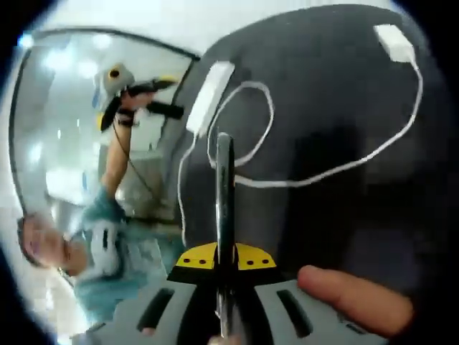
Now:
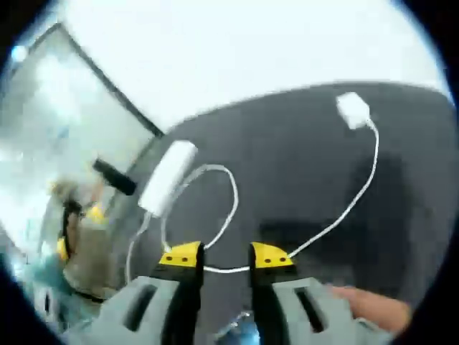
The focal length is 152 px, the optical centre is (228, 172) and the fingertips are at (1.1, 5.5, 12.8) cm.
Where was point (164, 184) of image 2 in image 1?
[205, 106]
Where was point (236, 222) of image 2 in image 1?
[271, 139]
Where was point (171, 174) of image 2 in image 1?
[211, 94]
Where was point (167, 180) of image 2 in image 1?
[207, 102]
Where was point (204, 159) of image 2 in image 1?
[239, 78]
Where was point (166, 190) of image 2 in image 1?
[206, 111]
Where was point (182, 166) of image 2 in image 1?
[220, 86]
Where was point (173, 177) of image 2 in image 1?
[213, 98]
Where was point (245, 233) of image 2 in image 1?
[279, 149]
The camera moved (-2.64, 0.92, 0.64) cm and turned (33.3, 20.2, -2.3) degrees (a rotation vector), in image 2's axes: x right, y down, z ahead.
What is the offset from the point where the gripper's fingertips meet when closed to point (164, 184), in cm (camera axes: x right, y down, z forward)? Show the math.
In image 1: (205, 106)
Lens distortion: too large to triangulate
Estimated depth ≈ 32.2 cm
Right of the camera ≈ -14.6 cm
Down from the camera ≈ 2.7 cm
Offset = (right, down, depth) − fingertips = (-14.6, 2.7, 32.2) − (1.1, 5.5, 12.8) = (-15.7, -2.8, 19.4) cm
Would closing now pinch that exact spot? no
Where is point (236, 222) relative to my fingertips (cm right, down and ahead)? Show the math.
In image 1: (271, 139)
Lens distortion: small
Without the rotation = (271, 139) rotated by (-33.3, -20.2, 2.3) degrees = (215, 232)
Shift in x = 215 − 236 = -21 px
Pixels from centre = 215 − 228 = -13 px
Depth = (focal length × move right − pixels from centre × move ahead) / shift = (152 × (-2.64) − (-13) × 0.64) / (-21) = (-401.28 − (-8.32)) / (-21) = -392.96 / (-21) = 18.7 cm
Right of the camera ≈ 1.1 cm
Down from the camera ≈ 6.4 cm
Offset = (right, down, depth) − fingertips = (1.1, 6.4, 18.7) − (1.1, 5.5, 12.8) = (0.0, 0.9, 5.9) cm
Would closing now pinch that exact spot? no
